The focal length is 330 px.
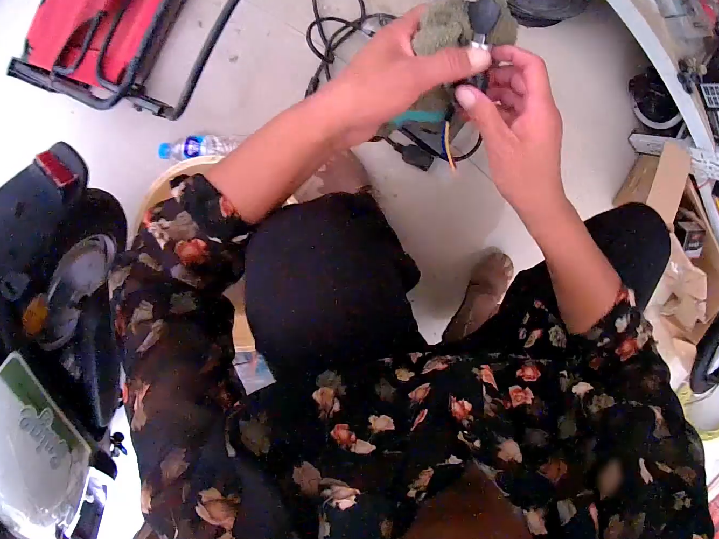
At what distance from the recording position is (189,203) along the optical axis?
0.733 feet

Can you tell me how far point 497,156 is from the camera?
0.729ft

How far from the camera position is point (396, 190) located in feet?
2.187

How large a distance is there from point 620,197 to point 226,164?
840mm

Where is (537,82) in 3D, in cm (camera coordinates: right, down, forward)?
(12.6, -13.4, 18.5)

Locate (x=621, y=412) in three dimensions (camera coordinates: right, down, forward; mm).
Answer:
(201, 118, 183)

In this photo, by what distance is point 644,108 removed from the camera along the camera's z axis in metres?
0.496

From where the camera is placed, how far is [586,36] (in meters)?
0.506

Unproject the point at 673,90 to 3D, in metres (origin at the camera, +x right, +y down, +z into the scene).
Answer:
(0.567, -0.321, 0.326)

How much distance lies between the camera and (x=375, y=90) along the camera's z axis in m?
0.196

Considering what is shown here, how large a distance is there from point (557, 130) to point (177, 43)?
0.722 metres

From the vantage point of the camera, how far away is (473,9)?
0.174m

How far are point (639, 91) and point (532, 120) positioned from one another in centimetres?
67.8

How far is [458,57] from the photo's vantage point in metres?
0.182

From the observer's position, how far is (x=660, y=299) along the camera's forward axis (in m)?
0.775
